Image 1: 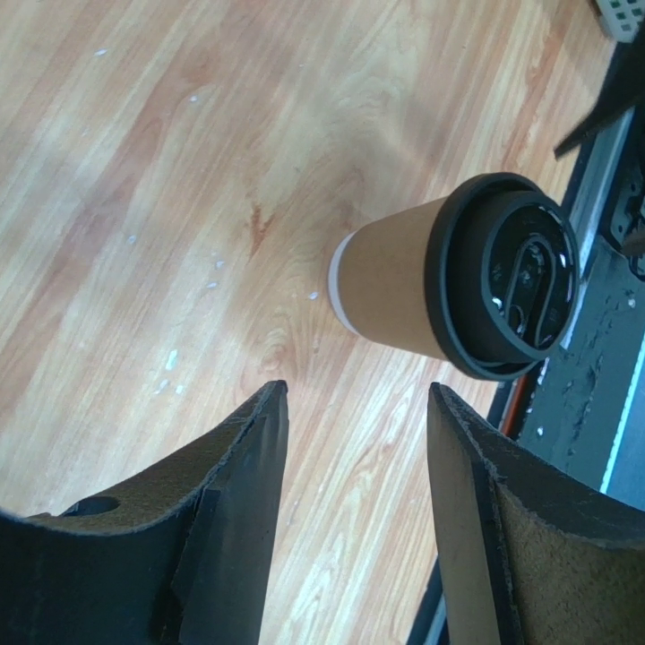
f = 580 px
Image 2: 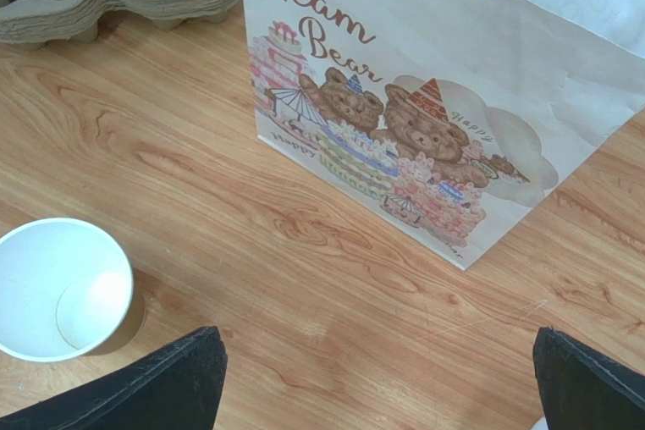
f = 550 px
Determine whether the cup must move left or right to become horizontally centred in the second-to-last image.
Left
